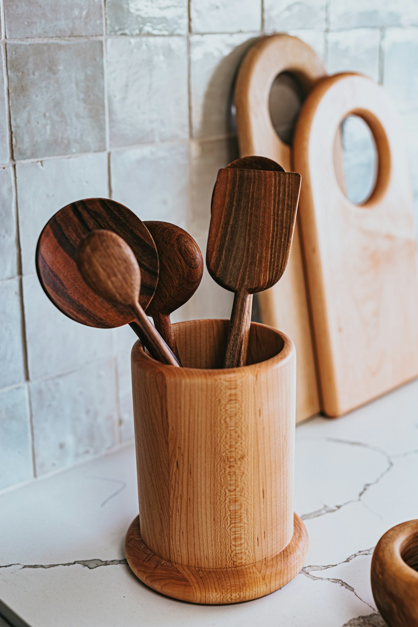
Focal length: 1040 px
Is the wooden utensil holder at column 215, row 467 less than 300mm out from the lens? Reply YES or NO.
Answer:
NO.
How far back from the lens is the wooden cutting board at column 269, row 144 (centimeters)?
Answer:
95cm.
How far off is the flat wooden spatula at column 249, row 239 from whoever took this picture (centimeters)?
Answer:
72cm.
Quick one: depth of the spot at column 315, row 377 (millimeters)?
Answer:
1006mm.
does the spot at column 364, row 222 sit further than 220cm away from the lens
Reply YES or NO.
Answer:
NO.
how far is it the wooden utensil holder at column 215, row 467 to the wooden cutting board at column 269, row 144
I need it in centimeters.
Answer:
37cm.
